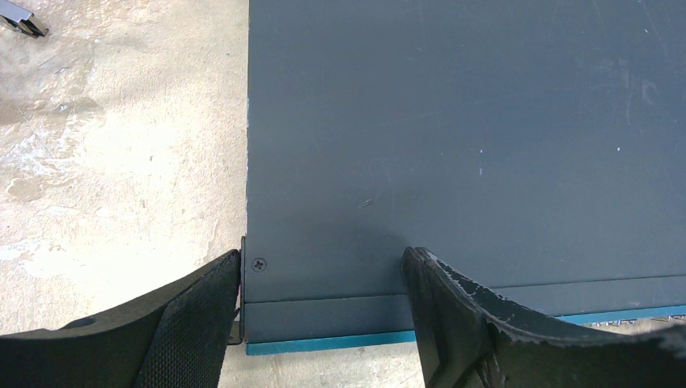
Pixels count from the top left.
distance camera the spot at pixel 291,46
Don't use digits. one hundred sixty-two millimetres
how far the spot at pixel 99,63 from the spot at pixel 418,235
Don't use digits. one hundred eighty-one millimetres
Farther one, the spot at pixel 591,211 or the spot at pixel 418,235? the spot at pixel 591,211
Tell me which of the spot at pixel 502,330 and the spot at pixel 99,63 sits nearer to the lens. the spot at pixel 502,330
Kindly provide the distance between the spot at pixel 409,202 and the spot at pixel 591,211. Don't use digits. one hundred four millimetres
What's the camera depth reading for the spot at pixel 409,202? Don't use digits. one hundred sixty millimetres
